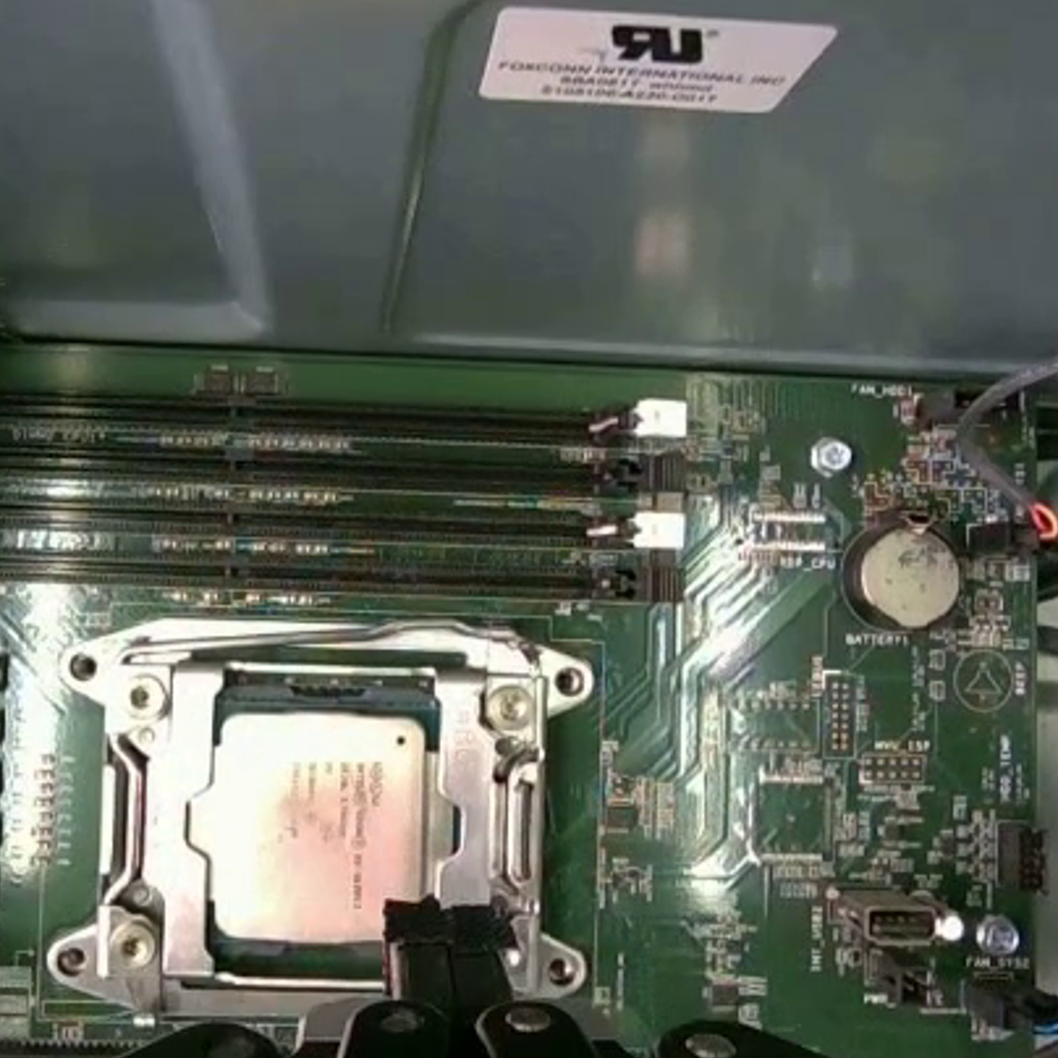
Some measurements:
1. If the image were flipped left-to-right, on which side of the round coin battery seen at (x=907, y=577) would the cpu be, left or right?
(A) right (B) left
A
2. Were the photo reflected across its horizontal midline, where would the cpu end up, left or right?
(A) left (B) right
A
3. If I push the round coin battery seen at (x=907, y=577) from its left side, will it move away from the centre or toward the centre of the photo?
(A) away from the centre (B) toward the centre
A
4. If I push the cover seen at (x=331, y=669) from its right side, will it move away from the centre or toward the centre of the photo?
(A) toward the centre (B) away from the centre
B
